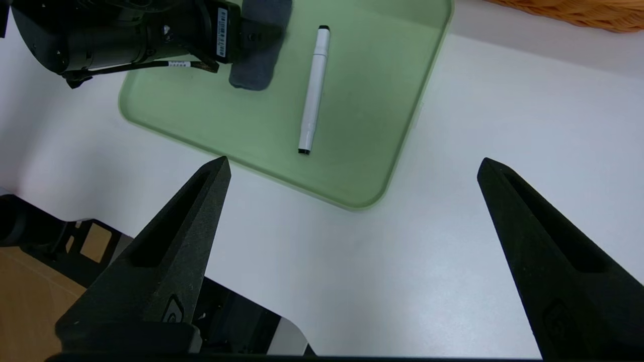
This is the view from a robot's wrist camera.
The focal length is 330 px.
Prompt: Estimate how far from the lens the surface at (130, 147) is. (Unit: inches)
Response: 17.4in.

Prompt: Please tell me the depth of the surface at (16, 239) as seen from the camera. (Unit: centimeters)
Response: 51.2cm or so.

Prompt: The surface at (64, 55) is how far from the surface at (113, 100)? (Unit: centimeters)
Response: I get 27.4cm.

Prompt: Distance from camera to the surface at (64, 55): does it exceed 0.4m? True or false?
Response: false

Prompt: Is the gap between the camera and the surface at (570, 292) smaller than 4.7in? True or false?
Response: true

